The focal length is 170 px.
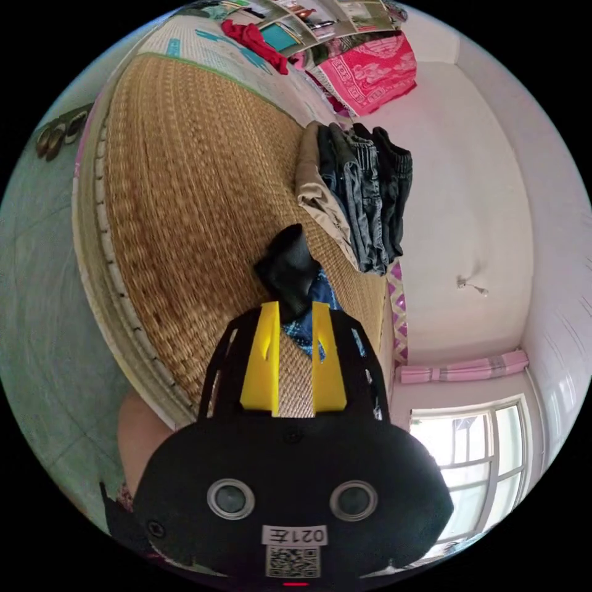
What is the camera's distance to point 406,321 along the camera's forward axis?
1.978 m

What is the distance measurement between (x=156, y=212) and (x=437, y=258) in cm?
219.3

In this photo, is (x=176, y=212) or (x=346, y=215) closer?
(x=176, y=212)

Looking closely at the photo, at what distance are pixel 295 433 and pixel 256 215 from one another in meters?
0.210

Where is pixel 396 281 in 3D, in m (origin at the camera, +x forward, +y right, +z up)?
(1.837, 1.161, 0.239)

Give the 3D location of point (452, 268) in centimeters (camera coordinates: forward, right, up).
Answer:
(144.3, 171.1, 36.8)

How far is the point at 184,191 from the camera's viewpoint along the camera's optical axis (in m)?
0.110

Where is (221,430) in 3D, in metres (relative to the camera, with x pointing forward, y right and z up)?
(0.045, -0.026, -0.043)

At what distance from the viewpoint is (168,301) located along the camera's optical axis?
0.097 meters

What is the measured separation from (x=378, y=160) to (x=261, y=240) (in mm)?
287

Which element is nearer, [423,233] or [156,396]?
[156,396]

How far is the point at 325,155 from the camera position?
0.950 ft

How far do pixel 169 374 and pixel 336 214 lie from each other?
36.9 centimetres

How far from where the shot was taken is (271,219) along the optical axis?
215 millimetres

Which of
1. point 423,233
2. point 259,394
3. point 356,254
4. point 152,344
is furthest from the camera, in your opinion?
point 423,233

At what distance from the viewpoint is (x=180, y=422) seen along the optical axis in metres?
0.102

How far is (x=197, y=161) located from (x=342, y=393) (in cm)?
21.6

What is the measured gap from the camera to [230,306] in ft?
0.477

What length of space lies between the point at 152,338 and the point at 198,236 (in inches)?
3.37

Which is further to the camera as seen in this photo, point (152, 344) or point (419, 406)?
point (419, 406)

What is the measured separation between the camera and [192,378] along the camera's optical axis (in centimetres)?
10.3

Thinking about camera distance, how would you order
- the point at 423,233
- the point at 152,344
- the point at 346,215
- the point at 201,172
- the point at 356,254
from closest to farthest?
the point at 152,344 → the point at 201,172 → the point at 346,215 → the point at 356,254 → the point at 423,233

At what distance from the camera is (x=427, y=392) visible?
5.526 feet
